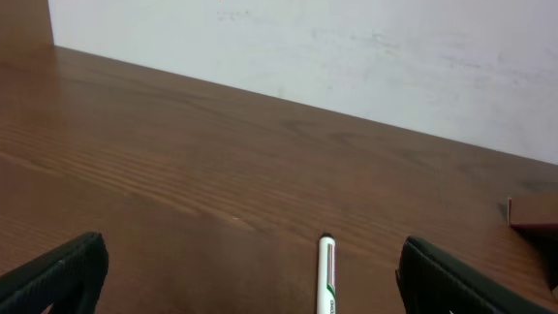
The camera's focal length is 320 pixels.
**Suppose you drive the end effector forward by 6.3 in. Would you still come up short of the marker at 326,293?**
No

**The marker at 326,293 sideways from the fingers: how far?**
Right by 6 cm

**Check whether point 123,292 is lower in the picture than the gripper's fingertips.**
Yes

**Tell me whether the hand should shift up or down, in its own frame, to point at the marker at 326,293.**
Down

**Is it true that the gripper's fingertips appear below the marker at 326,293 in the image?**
No

